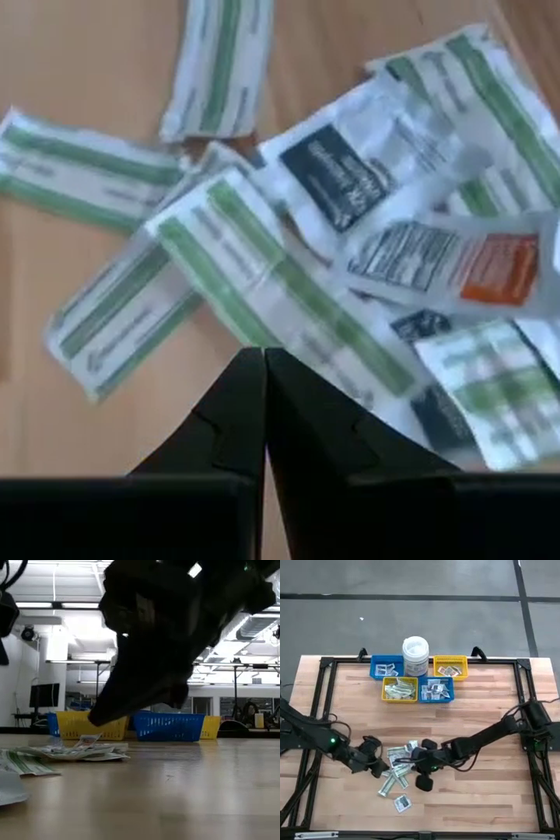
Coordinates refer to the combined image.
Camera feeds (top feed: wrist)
| the spot at (528,66) depth from viewpoint (cm) | 16.7 |
| estimated 3D distance, the spot at (19,381) to the orange-marked packet at (458,260) (cm) | 13.8 |
| estimated depth of the orange-marked packet at (458,260) (cm) | 14.4 |
